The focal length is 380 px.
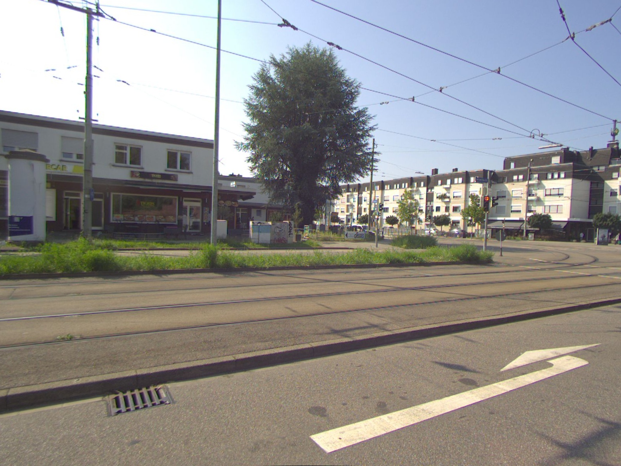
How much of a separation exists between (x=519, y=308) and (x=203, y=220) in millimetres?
26090

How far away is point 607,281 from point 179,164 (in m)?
28.4

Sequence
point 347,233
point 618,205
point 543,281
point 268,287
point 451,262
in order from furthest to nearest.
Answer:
1. point 618,205
2. point 347,233
3. point 451,262
4. point 543,281
5. point 268,287

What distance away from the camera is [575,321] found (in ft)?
21.8

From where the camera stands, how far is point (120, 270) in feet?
31.8

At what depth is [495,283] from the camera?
10559mm

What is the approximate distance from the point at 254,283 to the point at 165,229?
17.0 meters

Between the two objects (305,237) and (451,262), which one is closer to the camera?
(451,262)

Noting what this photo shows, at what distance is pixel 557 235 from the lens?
6462 cm

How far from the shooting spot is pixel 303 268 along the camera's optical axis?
1188cm

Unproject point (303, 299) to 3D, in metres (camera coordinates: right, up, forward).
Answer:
(-0.13, -1.24, 7.38)

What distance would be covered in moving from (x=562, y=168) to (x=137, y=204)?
66.3m

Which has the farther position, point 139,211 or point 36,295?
point 139,211

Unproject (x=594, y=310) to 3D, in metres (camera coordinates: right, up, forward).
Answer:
(5.64, -1.47, 7.58)

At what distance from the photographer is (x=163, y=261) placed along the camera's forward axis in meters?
10.7

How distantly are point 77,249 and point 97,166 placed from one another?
56.4ft

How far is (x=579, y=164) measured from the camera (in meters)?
65.1

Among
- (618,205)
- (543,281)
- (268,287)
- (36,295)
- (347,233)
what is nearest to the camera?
(36,295)

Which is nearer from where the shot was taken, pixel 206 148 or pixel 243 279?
pixel 243 279

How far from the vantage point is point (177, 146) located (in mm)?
26978

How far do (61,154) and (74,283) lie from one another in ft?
64.2

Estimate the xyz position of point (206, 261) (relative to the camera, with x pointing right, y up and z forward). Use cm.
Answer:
(-300, -79, 1095)

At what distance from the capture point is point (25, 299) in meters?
6.60
